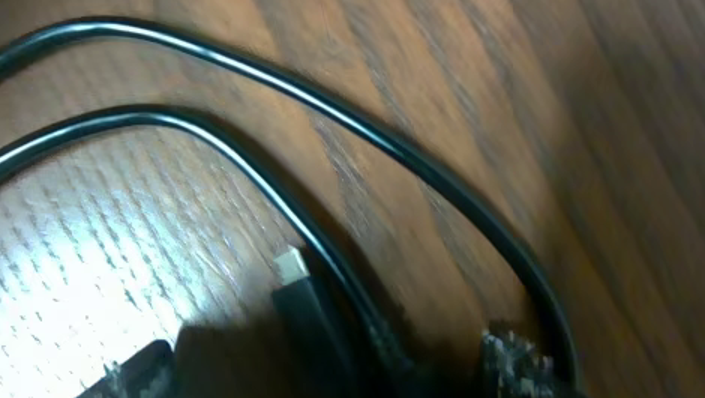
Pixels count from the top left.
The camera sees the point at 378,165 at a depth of 4.0 inches.
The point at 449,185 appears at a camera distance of 3.9 inches.
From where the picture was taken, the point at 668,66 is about 4.2 inches away.
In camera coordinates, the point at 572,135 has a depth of 4.1 inches.
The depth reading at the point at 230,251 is 3.8 inches.
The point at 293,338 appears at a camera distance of 3.8 inches.
